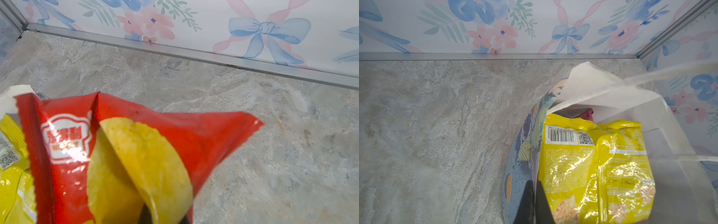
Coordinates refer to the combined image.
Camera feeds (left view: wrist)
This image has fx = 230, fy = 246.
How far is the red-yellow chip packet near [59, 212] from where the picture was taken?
About 3.7 in from the camera.
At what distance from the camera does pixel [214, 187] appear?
16.3 in.
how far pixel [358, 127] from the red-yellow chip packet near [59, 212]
Around 19.3 in, point to point.
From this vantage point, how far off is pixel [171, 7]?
It's about 18.1 in away.
